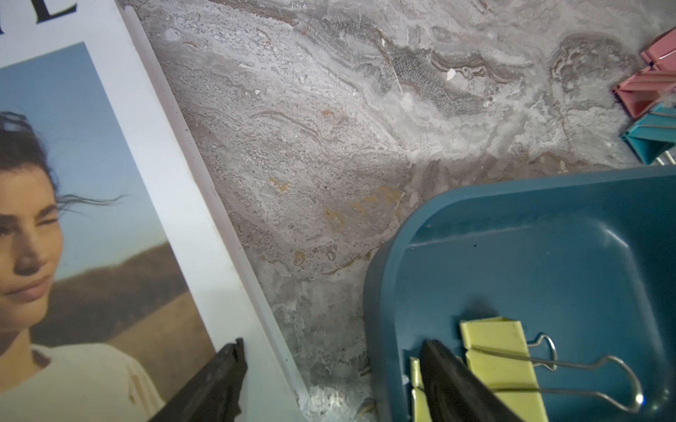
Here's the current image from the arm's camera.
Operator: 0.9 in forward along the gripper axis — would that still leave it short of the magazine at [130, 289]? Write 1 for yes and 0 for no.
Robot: 0
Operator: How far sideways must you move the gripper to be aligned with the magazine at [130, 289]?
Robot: 82 mm left
